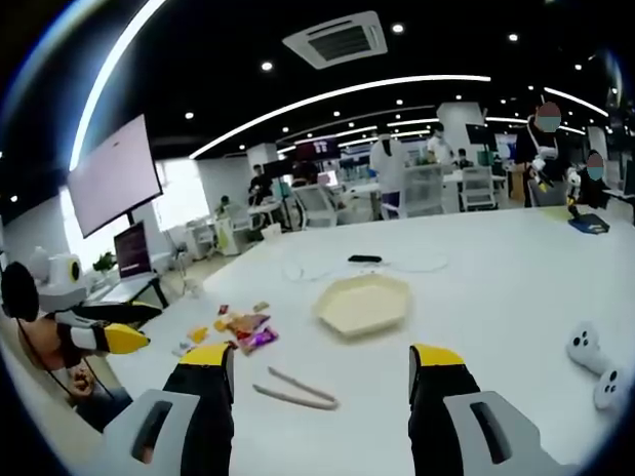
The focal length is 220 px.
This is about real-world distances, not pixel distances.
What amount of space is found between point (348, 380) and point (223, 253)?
449.7 cm

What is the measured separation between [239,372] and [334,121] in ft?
20.237

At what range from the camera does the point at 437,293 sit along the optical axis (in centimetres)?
43.0

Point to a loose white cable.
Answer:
[421,265]

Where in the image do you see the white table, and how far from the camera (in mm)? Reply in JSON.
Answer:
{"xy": [503, 290], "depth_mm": 348}

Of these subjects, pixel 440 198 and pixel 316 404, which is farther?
pixel 440 198

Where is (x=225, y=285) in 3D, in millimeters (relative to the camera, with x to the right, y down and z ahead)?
(-351, 178, 760)

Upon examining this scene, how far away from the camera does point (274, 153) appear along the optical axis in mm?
6074

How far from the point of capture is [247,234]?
4259 mm

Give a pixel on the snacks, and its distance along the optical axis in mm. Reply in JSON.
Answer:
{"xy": [238, 327], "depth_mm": 462}

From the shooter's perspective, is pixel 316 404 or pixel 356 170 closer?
pixel 316 404

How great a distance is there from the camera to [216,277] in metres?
0.876

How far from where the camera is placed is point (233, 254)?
412.6 centimetres

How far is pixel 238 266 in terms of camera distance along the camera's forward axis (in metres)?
0.957

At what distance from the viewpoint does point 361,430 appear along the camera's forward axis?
192 mm

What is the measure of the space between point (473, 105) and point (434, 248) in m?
5.744

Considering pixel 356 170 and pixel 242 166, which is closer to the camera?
pixel 356 170

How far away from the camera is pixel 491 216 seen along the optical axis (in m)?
0.800

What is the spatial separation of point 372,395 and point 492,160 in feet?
13.144

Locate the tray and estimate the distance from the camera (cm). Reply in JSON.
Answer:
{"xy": [362, 304], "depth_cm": 47.3}

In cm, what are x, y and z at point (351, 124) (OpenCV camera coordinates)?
(92.1, -315.8, 541.3)
